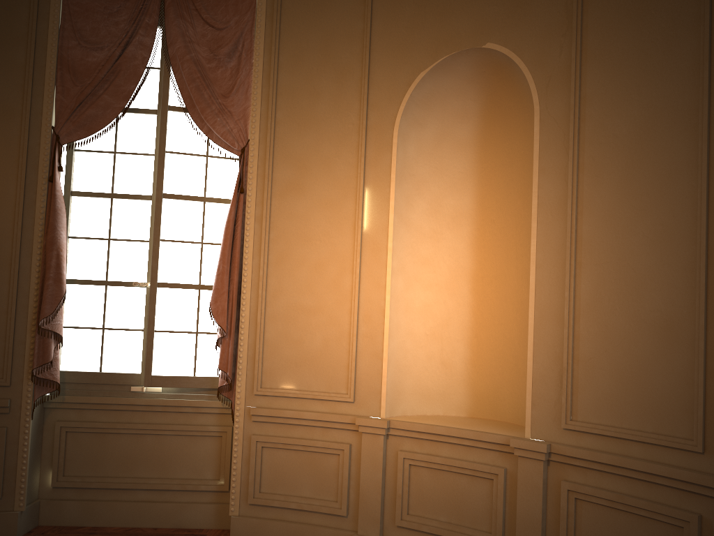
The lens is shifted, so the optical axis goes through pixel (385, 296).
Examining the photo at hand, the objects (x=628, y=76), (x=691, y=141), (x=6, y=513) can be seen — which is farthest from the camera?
(x=6, y=513)

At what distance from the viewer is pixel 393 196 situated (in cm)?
390

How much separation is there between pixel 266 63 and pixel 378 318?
192 cm

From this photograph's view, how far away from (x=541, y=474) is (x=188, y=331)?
2.54m

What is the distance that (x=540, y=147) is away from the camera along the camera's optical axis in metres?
3.39

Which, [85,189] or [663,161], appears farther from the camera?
[85,189]

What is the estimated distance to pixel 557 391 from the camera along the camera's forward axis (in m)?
3.23

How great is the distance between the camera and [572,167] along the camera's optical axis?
10.6 ft

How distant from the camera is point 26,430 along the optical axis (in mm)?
4009

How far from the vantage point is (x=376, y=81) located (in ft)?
13.1

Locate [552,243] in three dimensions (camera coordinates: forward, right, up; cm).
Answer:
(331, 89, 29)

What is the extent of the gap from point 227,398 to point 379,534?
1.43m

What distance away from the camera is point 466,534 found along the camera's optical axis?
11.5 ft

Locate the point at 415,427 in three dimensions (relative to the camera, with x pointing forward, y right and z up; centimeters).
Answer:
(368, 18, -78)

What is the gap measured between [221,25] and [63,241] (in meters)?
1.80

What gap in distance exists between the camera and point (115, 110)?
4214mm

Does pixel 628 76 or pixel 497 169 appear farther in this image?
pixel 497 169

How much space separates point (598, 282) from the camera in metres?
3.11

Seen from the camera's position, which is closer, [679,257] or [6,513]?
[679,257]

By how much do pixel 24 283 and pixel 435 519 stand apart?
3.02 m

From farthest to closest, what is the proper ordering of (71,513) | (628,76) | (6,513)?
(71,513), (6,513), (628,76)

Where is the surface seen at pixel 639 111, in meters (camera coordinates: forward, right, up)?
(3.00, 1.24, 0.90)

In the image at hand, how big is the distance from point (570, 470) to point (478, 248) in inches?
61.0
